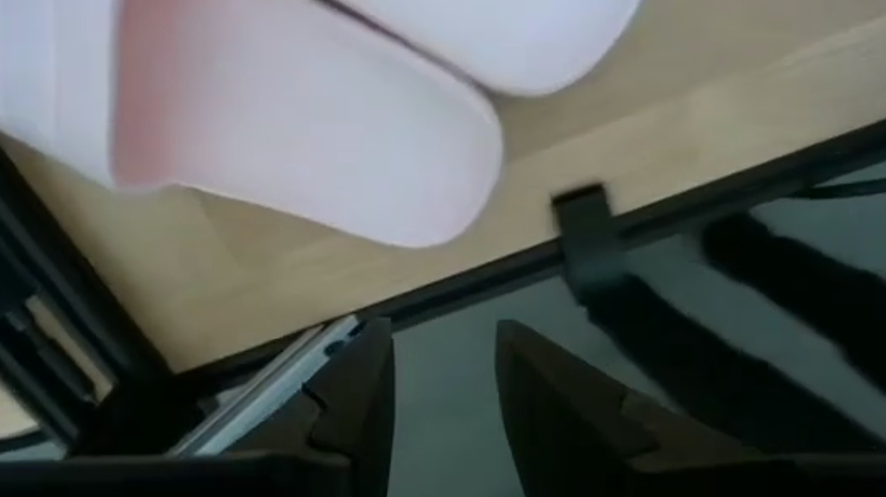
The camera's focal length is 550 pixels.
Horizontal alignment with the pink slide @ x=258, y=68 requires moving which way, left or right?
left
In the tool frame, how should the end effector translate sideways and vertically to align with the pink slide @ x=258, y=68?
left 65 millimetres, up 47 millimetres
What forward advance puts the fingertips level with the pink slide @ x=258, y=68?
129 millimetres
